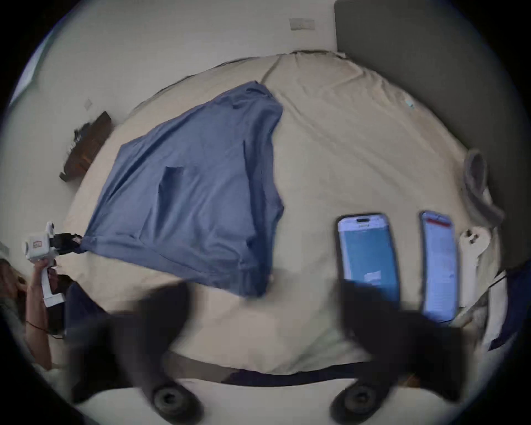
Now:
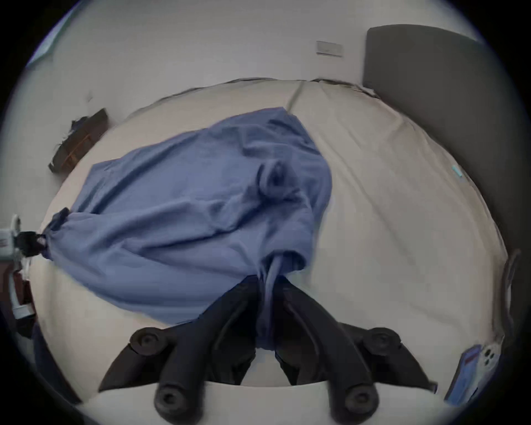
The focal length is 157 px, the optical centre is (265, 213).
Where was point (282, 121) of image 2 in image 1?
[255, 89]
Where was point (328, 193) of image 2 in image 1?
[277, 117]
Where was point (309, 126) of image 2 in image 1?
[274, 89]
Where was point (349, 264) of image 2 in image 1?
[284, 139]
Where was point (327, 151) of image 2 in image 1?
[282, 99]
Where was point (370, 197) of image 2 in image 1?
[303, 115]
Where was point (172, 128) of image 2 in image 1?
[183, 107]
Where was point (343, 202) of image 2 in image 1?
[285, 119]
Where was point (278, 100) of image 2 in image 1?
[257, 75]
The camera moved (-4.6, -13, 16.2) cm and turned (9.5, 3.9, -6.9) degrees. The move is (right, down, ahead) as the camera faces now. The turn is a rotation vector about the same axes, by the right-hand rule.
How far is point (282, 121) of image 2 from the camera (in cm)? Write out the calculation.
Same point in image 1: (255, 89)
Lens distortion: too large to triangulate
Depth by eye ≈ 24.8 cm
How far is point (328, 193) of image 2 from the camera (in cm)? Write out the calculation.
Same point in image 1: (277, 117)
Lens distortion: too large to triangulate
Depth by eye ≈ 17.0 cm
